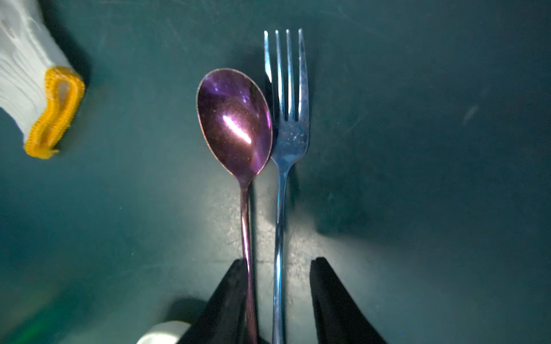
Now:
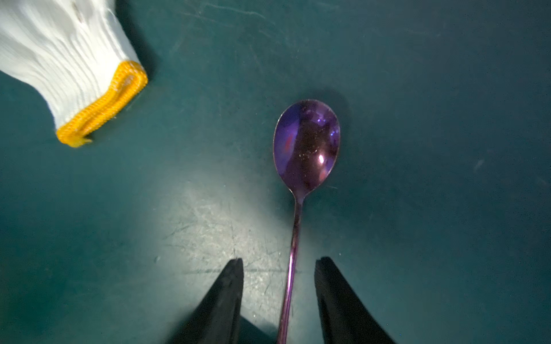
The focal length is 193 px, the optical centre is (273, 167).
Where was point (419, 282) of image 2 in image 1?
[397, 269]
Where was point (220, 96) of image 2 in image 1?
[151, 85]
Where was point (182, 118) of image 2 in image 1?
[124, 116]
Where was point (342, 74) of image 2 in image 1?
[272, 28]
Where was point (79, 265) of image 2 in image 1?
[78, 260]
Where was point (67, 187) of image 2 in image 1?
[54, 195]
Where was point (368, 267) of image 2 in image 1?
[333, 254]
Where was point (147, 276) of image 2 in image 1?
[129, 268]
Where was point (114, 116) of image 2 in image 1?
[68, 124]
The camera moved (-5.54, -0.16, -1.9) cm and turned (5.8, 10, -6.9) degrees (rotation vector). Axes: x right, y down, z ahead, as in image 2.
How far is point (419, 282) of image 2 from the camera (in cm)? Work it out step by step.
Same point in image 1: (397, 269)
Lens distortion: small, but non-square pixels can throw off triangulation
Estimated depth ≈ 12.9 cm
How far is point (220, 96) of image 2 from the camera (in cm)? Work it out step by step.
Same point in image 1: (151, 85)
Lens distortion: small
Corrected for the turn = (151, 85) rotated by (-5.8, -10, 6.9) degrees = (116, 81)
Parallax in x = 116 - 220 = -104 px
Pixels from centre = 116 - 273 = -157 px
Depth = (focal length · move right - pixels from centre · move ahead) / parallax = (193 · (-5.54) - (-157) · (-1.9)) / (-104) = (-1069.22 - 298.3) / (-104) = -1367.52 / (-104) = 13.1 cm
